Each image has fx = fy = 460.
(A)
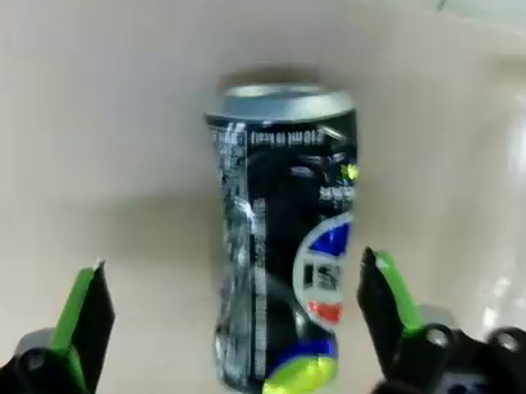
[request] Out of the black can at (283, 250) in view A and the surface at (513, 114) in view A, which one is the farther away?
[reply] surface at (513, 114) in view A
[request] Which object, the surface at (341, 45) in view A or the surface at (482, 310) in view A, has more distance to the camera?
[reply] surface at (482, 310) in view A
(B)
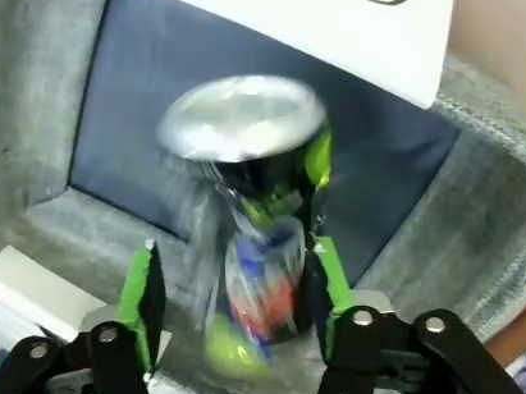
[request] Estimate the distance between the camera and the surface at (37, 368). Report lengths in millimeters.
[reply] 89
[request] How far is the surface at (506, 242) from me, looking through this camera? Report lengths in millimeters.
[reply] 194
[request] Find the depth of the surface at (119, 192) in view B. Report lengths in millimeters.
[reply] 302
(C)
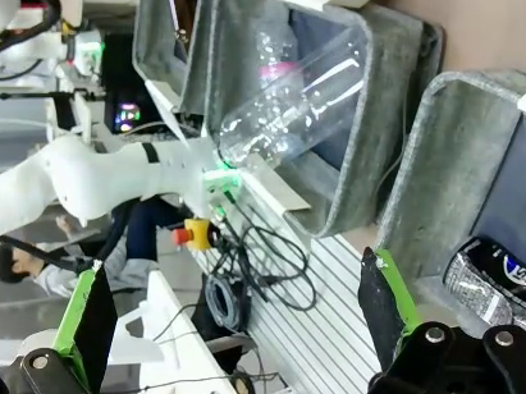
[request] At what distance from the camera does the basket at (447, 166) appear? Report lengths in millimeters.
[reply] 367
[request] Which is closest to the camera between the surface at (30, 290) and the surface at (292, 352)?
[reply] surface at (292, 352)
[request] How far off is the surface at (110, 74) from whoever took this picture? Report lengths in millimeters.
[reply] 1858
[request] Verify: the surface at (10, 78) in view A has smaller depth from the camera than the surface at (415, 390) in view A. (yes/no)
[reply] No.
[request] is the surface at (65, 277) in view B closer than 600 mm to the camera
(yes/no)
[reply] Yes.
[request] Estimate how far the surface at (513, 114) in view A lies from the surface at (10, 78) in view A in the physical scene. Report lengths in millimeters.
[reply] 183
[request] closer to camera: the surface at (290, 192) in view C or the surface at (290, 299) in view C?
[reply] surface at (290, 192) in view C
